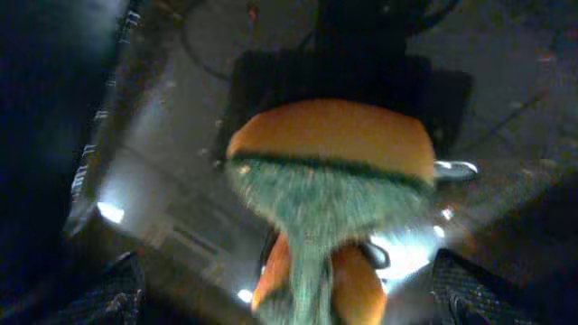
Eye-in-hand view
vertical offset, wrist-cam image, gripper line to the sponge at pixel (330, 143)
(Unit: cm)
up: 4.4
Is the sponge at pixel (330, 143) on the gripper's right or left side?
right
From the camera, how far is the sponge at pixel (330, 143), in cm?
7.3
